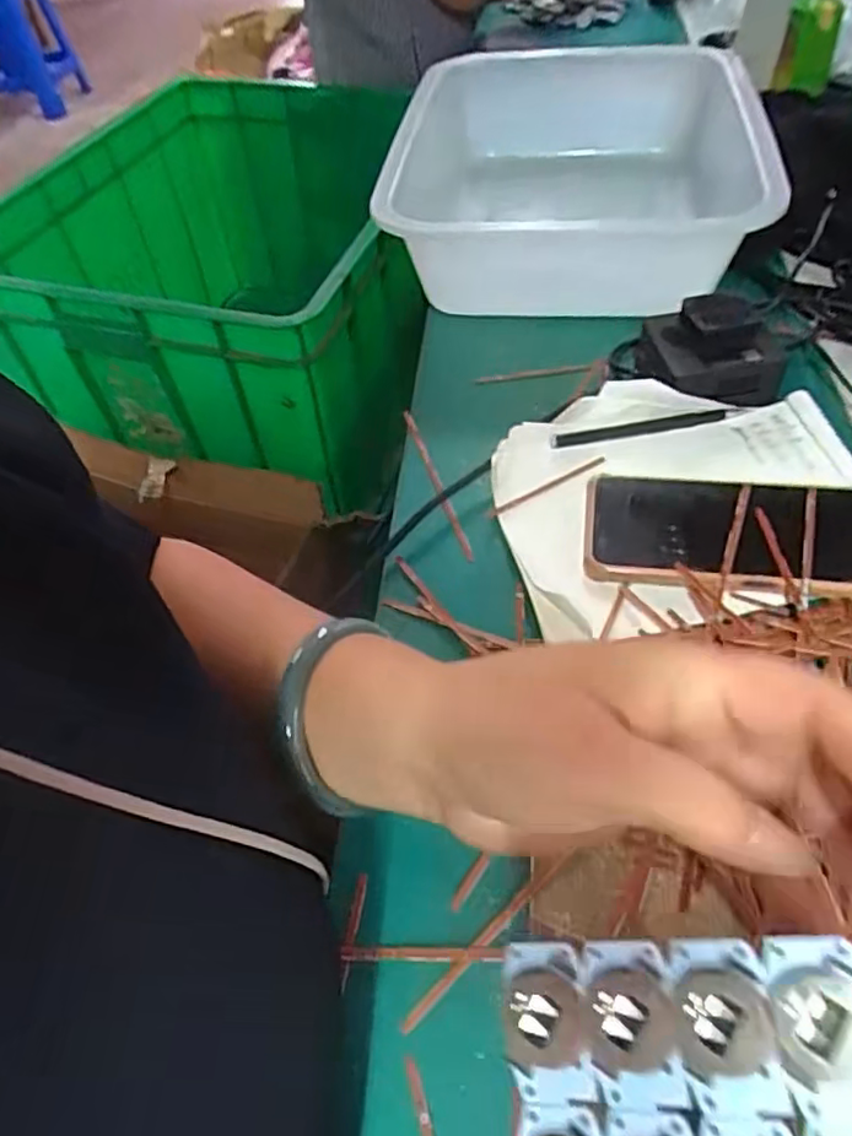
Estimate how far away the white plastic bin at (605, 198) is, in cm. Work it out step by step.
Edges: (371, 195), (790, 184)
True size ≈ 37.7 cm
Size in the image = sqrt((790 - 371)^2 + (195 - 184)^2) = 419 px
Focal length ≈ 710 px
Distance = focal length * true size / size in the image = 710 * 37.7 / 419 = 63.9 cm
